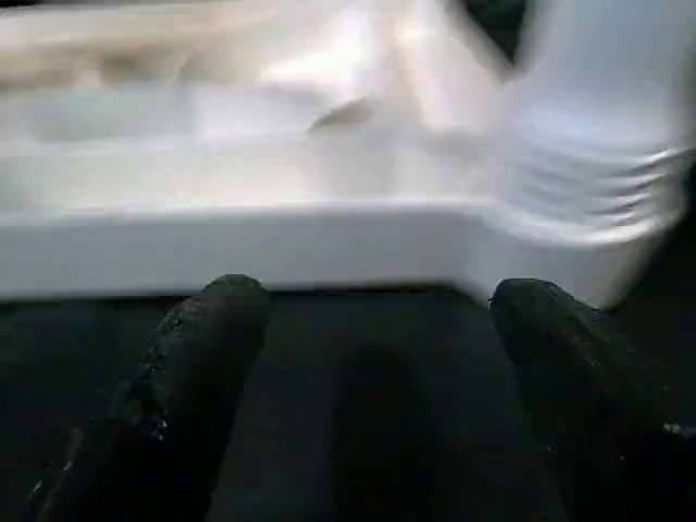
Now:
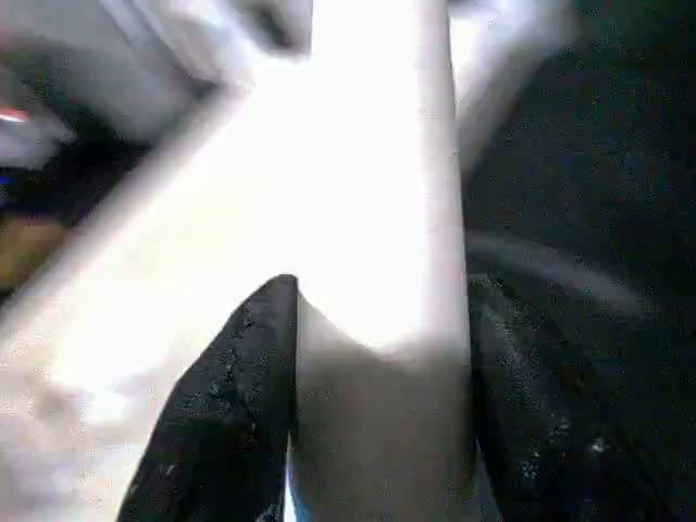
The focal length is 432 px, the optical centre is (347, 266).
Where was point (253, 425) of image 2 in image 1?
on the gripper
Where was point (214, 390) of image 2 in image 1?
on the gripper
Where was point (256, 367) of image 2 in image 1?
on the gripper
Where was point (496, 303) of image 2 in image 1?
on the gripper
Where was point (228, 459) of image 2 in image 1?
on the gripper
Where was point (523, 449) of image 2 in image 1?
on the gripper
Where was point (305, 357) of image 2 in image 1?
out of view
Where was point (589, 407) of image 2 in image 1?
on the gripper
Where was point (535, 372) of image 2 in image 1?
on the gripper
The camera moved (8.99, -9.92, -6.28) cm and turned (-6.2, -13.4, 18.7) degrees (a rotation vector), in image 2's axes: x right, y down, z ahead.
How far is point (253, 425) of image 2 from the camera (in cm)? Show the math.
Match in image 1: it moves with the camera, so can't triangulate
Depth ≈ 6.8 cm
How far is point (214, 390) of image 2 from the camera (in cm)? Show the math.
Match in image 1: it moves with the camera, so can't triangulate
Depth ≈ 6.8 cm
